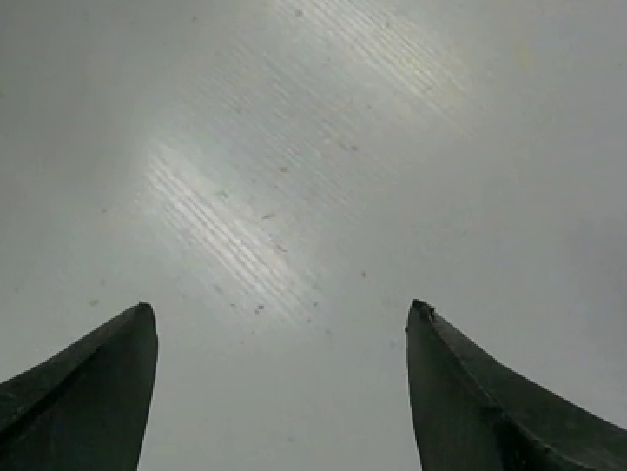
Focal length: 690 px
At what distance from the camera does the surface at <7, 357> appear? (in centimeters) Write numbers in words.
forty-four centimetres

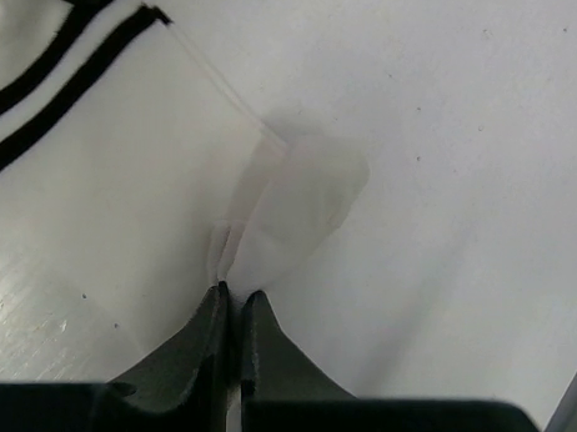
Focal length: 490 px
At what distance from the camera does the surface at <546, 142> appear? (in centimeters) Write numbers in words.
twenty-one centimetres

